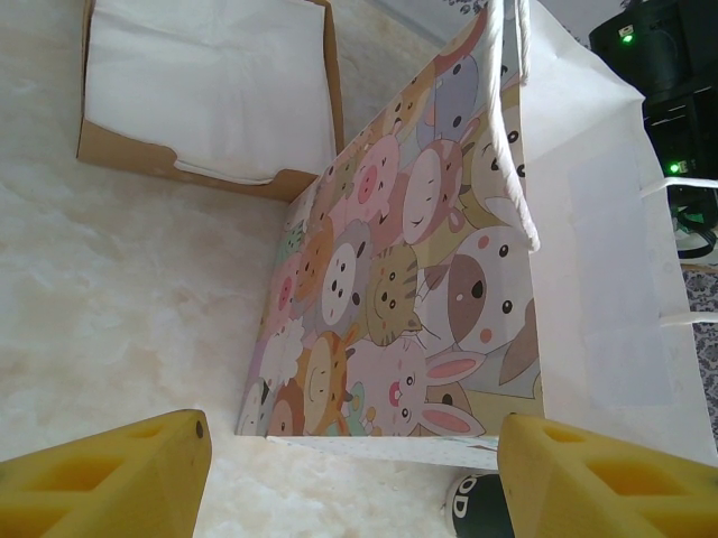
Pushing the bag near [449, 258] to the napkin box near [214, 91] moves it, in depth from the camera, farther
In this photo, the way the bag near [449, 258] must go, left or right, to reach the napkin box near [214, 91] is left.
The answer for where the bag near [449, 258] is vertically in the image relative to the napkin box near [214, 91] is down.
